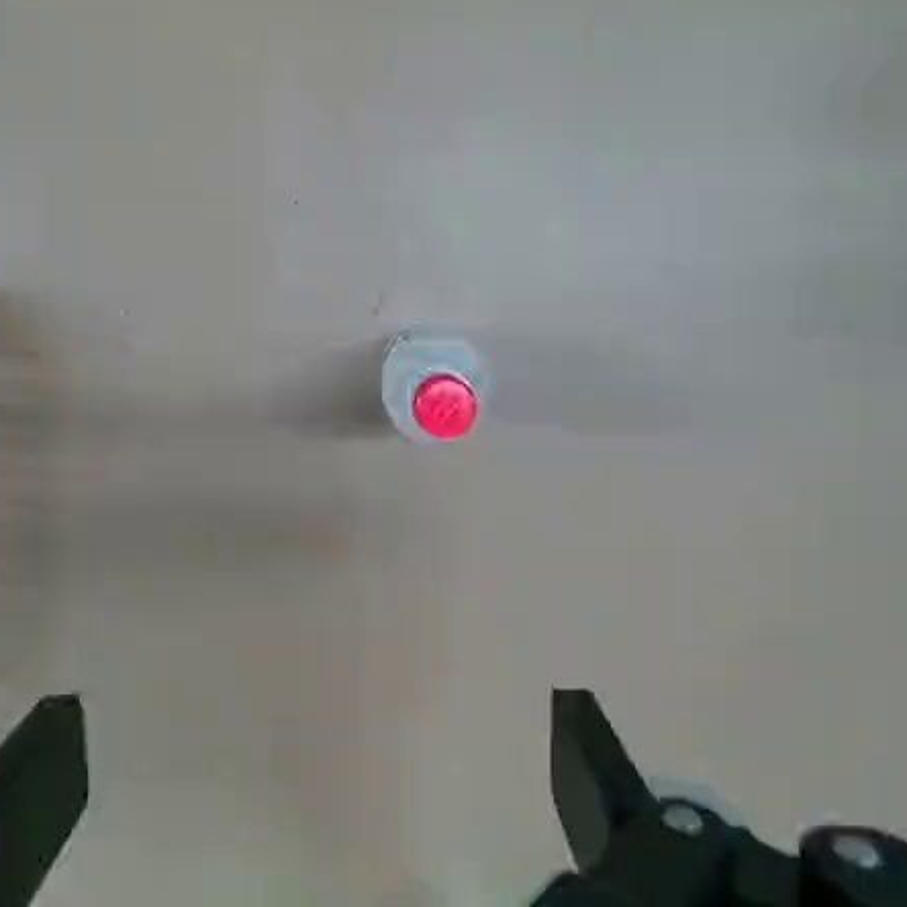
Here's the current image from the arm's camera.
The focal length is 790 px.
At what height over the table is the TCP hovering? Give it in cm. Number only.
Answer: 46.5
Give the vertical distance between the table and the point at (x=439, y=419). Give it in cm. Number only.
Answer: 22.3
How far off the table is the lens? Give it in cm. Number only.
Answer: 61.1
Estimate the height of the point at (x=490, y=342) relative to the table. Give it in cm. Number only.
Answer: 0.0
